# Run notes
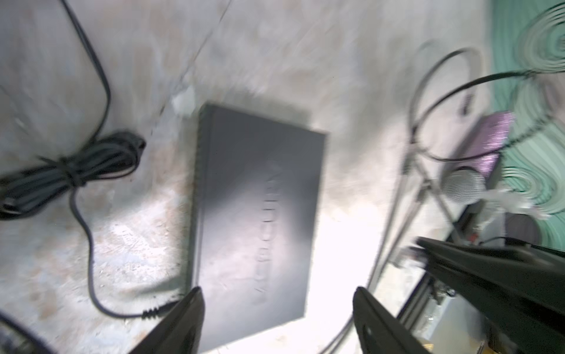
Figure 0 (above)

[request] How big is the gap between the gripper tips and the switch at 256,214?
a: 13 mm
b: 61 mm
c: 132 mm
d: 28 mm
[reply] b
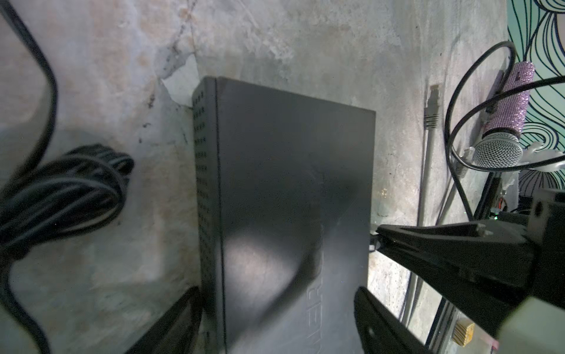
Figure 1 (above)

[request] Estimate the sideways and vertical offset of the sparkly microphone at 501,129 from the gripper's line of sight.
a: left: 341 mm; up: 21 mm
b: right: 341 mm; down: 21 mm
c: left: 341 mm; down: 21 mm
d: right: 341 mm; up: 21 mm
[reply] d
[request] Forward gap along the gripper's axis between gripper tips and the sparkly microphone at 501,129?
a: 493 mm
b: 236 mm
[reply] b
